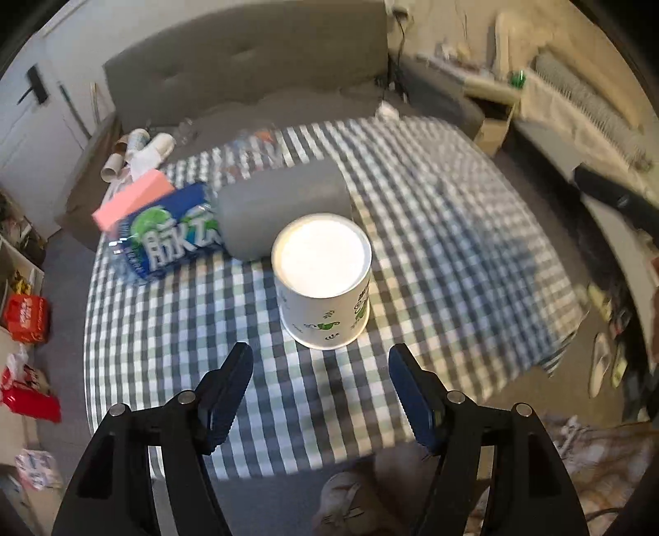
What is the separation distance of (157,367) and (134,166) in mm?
817

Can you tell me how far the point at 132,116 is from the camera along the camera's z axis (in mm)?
649

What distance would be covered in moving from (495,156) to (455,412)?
162.8 cm

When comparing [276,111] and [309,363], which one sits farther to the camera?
[276,111]

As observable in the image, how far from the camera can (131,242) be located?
0.17 m

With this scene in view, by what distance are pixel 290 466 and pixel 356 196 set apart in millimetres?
262

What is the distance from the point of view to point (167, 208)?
0.18 m

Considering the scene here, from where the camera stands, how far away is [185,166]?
0.30 metres

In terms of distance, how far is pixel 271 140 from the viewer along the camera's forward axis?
0.23 m

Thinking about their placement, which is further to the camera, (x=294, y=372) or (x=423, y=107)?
(x=423, y=107)

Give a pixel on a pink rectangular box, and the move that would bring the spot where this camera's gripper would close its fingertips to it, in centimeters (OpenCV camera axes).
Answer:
[132, 198], offset (-20.8, -12.8, 8.2)

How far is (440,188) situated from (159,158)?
2.651 feet

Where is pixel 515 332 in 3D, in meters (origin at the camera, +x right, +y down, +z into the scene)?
(0.188, 0.049, 0.188)

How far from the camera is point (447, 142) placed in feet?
1.04

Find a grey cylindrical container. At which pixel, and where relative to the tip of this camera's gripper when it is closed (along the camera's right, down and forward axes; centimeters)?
[284,206], offset (-2.6, -9.1, 5.0)

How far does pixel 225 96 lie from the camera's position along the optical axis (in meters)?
0.75

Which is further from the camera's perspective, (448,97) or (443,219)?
(448,97)

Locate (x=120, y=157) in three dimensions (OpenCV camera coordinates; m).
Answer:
(-0.751, -0.469, 0.647)

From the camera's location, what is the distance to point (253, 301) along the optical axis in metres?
0.21
